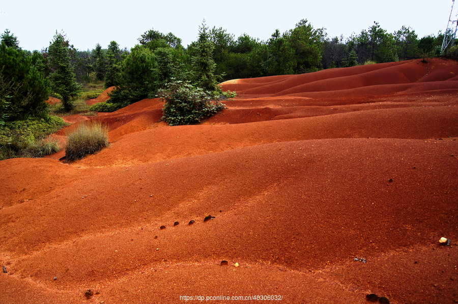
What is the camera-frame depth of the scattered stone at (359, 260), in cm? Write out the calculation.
Opposite edges: (354, 258), (366, 261)
True size across the view ≈ 14.2 cm
Size in pixels = √((366 - 354)² + (261 - 258)²) = 12 px
Focal length ≈ 260 px
Distance = focal length · true size / size in pixels = 260 · 14.2 / 12 = 307.7 cm
